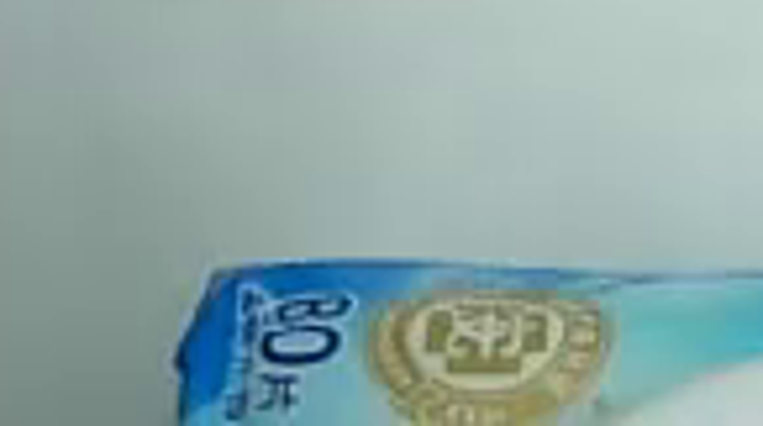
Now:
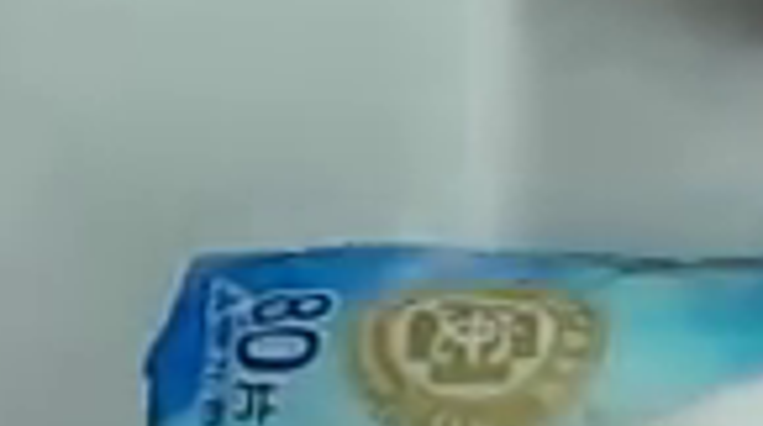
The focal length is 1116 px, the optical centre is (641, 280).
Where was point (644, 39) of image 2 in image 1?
out of view
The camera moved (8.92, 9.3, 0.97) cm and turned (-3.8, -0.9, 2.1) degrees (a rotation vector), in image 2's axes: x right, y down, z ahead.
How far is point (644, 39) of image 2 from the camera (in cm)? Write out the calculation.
Same point in image 1: out of view, so can't triangulate
Depth by eye ≈ 12.8 cm
